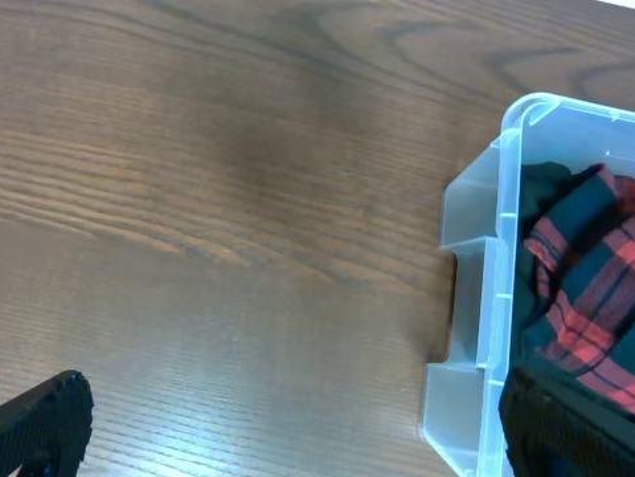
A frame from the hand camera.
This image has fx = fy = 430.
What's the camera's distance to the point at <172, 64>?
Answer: 15.4 inches
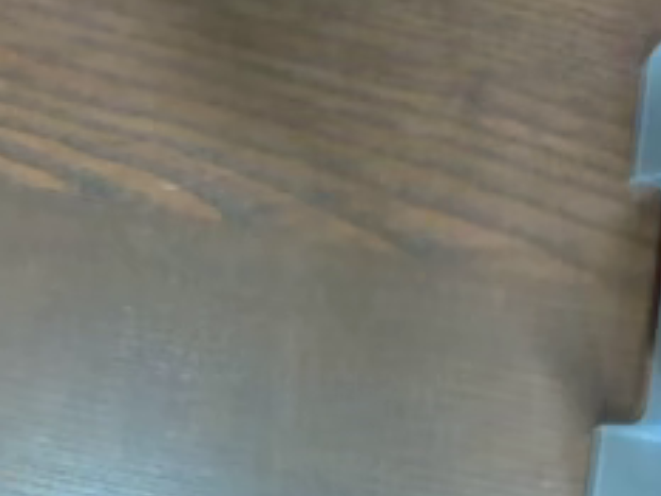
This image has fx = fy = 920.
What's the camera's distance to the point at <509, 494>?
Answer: 15.0 inches
